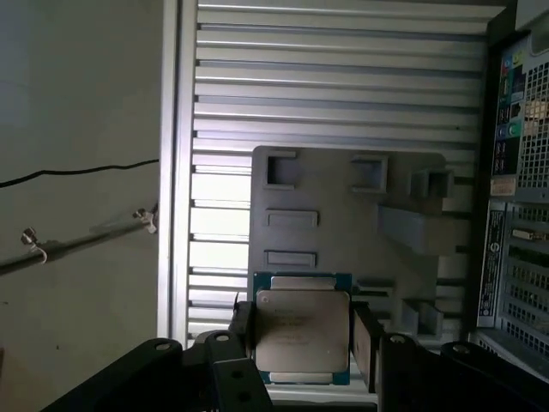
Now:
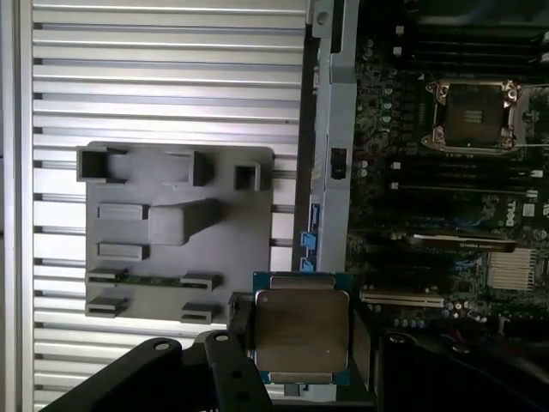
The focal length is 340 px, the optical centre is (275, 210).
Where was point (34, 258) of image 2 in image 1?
[189, 267]
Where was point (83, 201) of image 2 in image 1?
[246, 207]
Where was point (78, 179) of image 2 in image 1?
[261, 186]
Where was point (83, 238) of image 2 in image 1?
[245, 246]
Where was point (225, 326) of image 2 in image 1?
hidden
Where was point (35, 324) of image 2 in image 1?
[187, 335]
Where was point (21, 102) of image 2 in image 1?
[180, 104]
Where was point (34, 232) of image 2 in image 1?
[190, 240]
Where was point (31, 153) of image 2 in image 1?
[189, 157]
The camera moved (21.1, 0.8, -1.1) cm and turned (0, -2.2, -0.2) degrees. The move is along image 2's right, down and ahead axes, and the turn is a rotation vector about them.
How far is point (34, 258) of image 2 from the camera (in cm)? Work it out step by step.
Match in image 1: (189, 267)
Lens distortion: small
Corrected for the turn = (189, 267) rotated by (0, 2.2, 0.2) degrees = (203, 266)
Shift in x = 203 − 34 = 169 px
Pixels from centre = 203 − 275 = -72 px
Depth = (focal length × move right − pixels from centre × move ahead) / shift = (340 × 21.1 − (-72) × (-1.1)) / 169 = (7174 − 79.2) / 169 = 7094.8 / 169 = 42.0 cm
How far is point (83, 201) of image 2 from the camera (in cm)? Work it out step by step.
Match in image 1: (246, 207)
Lens distortion: small
Corrected for the turn = (246, 207) rotated by (0, 2.2, 0.2) degrees = (259, 207)
Shift in x = 259 − 83 = 176 px
Pixels from centre = 259 − 275 = -16 px
Depth = (focal length × move right − pixels from centre × move ahead) / shift = (340 × 21.1 − (-16) × (-1.1)) / 176 = (7174 − 17.6) / 176 = 7156.4 / 176 = 40.7 cm
